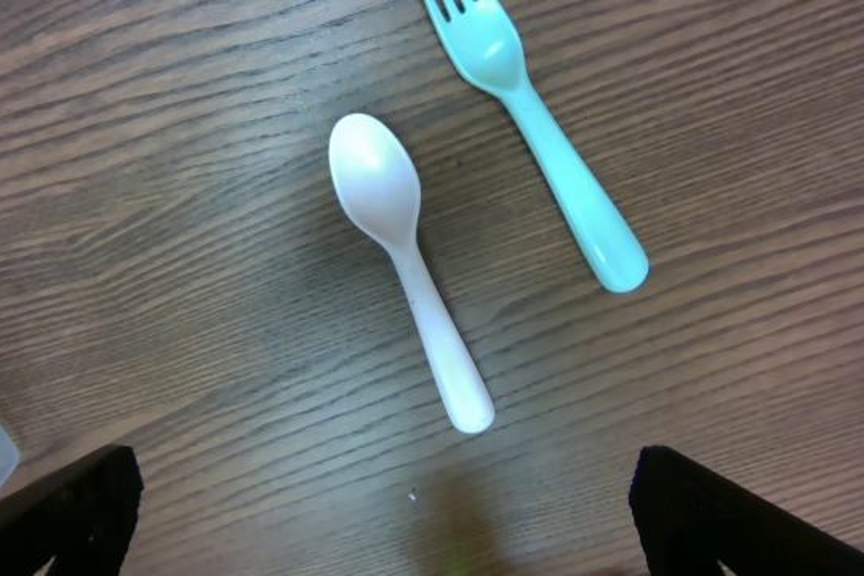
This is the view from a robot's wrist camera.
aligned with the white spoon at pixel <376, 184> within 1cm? No.
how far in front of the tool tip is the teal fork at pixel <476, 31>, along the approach About 14.0cm along the axis.
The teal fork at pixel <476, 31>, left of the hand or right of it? The teal fork at pixel <476, 31>? right.
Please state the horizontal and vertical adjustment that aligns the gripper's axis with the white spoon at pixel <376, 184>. Go 0.1cm left and 2.3cm up.
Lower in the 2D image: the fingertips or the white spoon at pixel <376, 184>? In the 2D image, the fingertips appear lower than the white spoon at pixel <376, 184>.
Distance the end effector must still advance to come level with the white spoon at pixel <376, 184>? 12.9cm more.
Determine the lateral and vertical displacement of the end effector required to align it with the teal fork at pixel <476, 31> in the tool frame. Move the gripper 3.5cm right and 7.7cm up.
